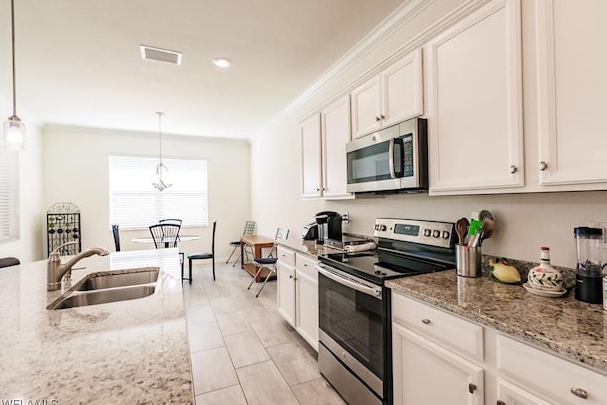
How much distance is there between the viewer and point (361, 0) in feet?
6.59

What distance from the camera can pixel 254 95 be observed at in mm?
3819

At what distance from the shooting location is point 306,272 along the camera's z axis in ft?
8.07

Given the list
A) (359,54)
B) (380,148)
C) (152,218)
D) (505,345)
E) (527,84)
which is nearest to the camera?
(505,345)

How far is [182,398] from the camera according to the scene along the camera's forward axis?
0.63m

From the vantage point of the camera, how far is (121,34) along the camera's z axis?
95.4 inches

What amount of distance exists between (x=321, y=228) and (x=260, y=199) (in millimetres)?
3042

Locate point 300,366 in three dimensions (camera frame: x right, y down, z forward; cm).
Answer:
(-2, 130, 234)

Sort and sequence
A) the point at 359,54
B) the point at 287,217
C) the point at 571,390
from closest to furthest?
the point at 571,390 → the point at 359,54 → the point at 287,217

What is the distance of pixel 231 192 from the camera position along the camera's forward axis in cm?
645

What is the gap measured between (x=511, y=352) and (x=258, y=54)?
283cm

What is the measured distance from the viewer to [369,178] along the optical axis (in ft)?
6.99

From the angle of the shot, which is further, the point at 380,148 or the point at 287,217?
the point at 287,217

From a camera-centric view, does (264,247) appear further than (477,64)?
Yes

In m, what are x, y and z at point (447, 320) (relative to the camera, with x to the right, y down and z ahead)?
(0.59, 0.48, 1.19)

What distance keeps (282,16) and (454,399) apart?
2.52m

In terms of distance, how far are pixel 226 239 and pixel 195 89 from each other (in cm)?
355

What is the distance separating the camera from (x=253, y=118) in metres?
4.88

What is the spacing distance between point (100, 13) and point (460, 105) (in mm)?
2525

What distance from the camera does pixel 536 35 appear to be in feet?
3.86

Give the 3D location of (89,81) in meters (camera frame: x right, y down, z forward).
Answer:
(-2.40, -1.36, 3.35)

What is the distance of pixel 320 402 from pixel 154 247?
4.73m
